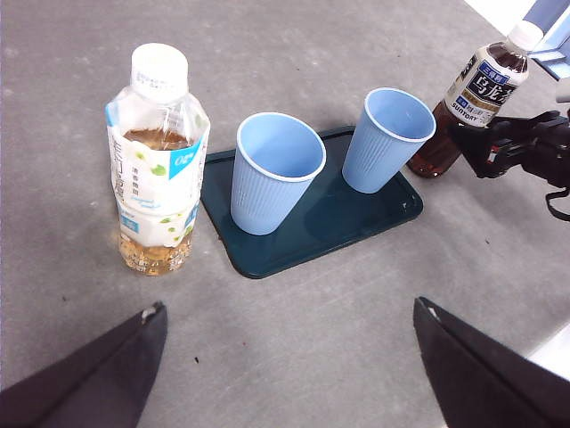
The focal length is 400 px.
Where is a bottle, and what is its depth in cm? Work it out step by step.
Pixel: (157, 124)
Endpoints: (111, 162), (204, 154)
Span in the image = sqrt((204 - 111)**2 + (162 - 154)**2) = 93 px
Actual span ~ 6.1 cm
Depth = focal length * actual span / span in the image = 400 * 6.1 / 93 = 26.2 cm
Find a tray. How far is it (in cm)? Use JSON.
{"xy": [333, 216], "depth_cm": 47.4}
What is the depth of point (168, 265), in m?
0.363
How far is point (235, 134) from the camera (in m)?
0.510
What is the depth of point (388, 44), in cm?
75.5
